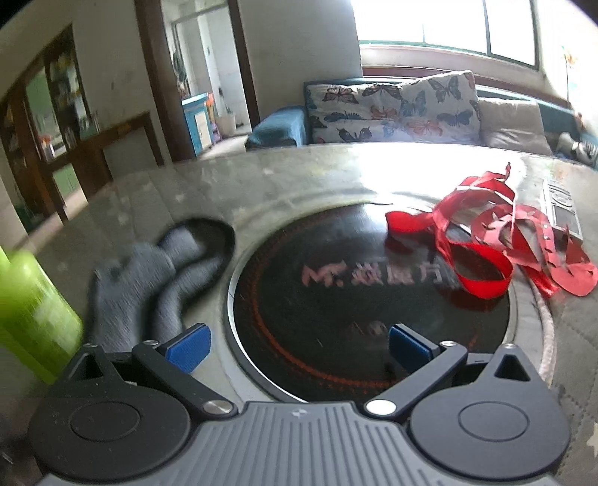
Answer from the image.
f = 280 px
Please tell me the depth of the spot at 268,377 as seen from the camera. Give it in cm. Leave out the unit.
15.3
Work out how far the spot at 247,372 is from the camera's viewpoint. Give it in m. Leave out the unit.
0.157
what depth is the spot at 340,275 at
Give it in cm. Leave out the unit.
21.3
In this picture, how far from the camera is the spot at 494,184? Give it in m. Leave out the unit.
0.265
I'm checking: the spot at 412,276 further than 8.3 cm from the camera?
Yep.
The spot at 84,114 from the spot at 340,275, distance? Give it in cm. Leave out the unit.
306.3
